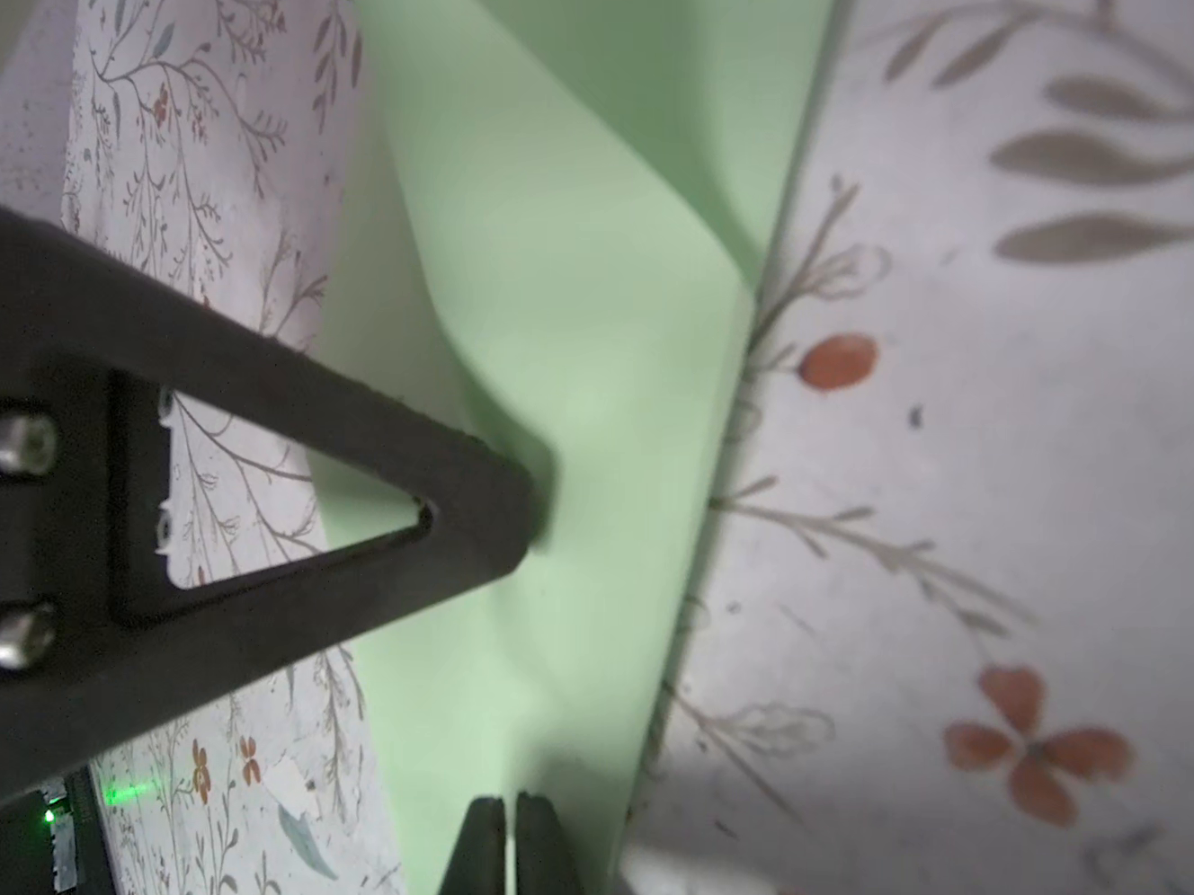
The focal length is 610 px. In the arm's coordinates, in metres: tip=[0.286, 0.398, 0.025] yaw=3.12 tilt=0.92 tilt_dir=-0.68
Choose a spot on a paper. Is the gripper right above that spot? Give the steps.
Paper: pixel (587, 385)
Where the gripper would land: (536, 819)
Error right in the picture ≈ 0.016 m
Error up in the picture ≈ 0.063 m
Picture right, in the arm's axes = (cos(yaw), sin(yaw)) = (cos(3.12), sin(3.12)) = (-1.000, 0.022)
Picture up, in the arm's axes = (-sin(yaw), cos(yaw)) = (-0.022, -1.000)
Move = error right × picture right + error up × picture up = 0.016 × (-1.000, 0.022) + 0.063 × (-0.022, -1.000) = (-0.017, -0.063) m
Target = tip + move = (0.286, 0.398) + (-0.017, -0.063) = (0.269, 0.335) m
Distance to move = √((-0.017)² + (-0.063)²) = 0.065 m
Lined up (within 0.02 m)? 0.065 ≥ 0.02, so no
